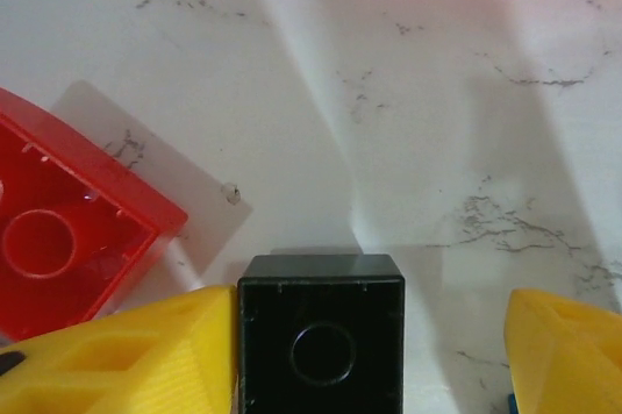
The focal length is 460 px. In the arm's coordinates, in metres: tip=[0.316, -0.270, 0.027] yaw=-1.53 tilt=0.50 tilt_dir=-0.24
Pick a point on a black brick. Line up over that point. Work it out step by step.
Black brick: at (322, 347)
Going straight down, the gripper lands at: (375, 310)
Gap right in the image ≈ -0.011 m
Gap up in the image ≈ -0.004 m
Image right, in the arm's axes = (cos(yaw), sin(yaw)) = (cos(-1.53), sin(-1.53)) = (0.041, -0.999)
Image up, in the arm's axes = (-sin(yaw), cos(yaw)) = (0.999, 0.041)
Move = gap right × image right + gap up × image up = -0.011 × (0.041, -0.999) + (-0.004) × (0.999, 0.041) = (-0.004, 0.011) m
Target = tip + move = (0.316, -0.270) + (-0.004, 0.011) = (0.312, -0.259) m
Length of the move = √((-0.004)² + 0.011²) = 0.012 m
Already lined up (within 0.02 m)? 0.012 < 0.02, so yes
